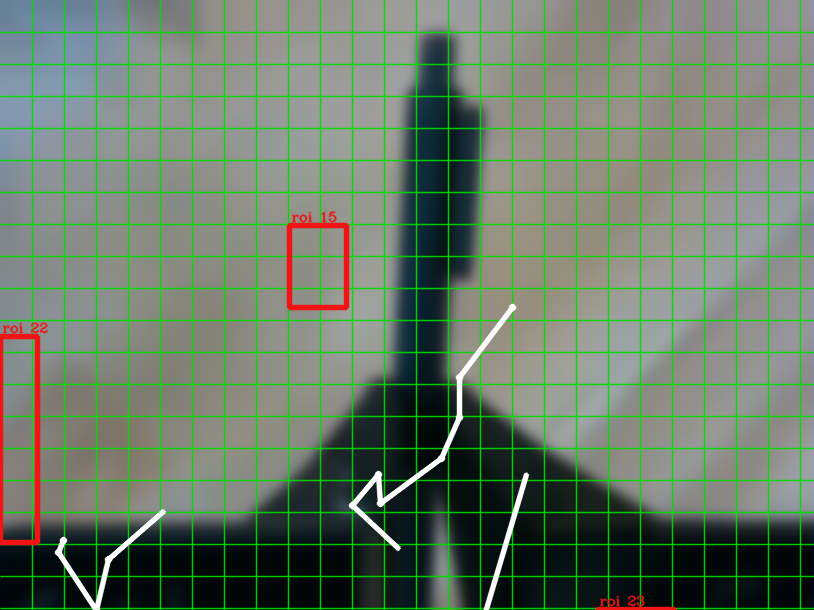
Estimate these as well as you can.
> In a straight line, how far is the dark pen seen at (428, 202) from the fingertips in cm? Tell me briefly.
Looks like 4 centimeters.
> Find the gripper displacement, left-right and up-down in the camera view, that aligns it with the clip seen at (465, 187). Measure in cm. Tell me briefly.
1 centimeter right and 4 centimeters up, then it's aligned.
